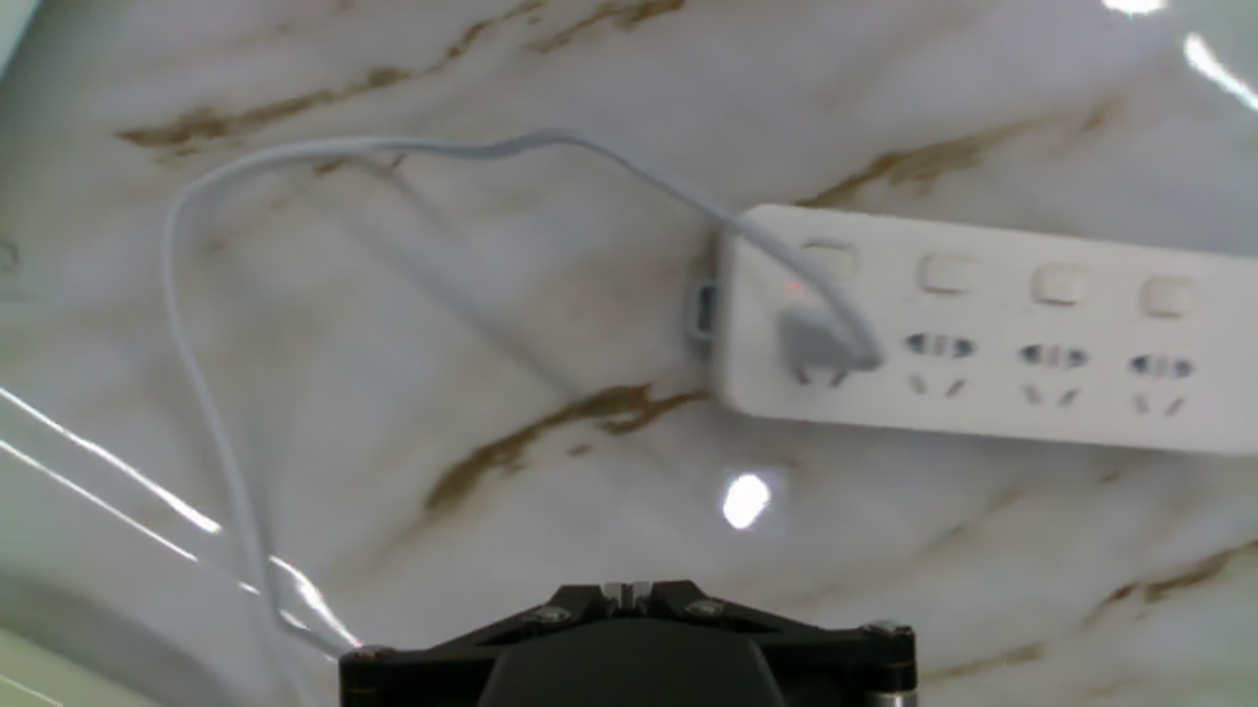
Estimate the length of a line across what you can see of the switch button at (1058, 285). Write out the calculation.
True size ~ 2.0 cm
Opposite edges: (1032, 285), (1086, 285)
Apparent size = 1086 - 1032 = 54 px
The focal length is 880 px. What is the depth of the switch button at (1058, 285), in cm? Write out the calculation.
Depth = focal length * true size / apparent size = 880 * 2.0 / 54 = 32.6 cm
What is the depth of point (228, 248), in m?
0.302
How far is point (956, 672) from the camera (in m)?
0.346
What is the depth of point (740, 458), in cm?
33.0
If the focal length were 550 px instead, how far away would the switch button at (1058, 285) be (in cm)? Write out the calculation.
Depth = focal length * true size / apparent size = 550 * 2.0 / 54 = 20.4 cm
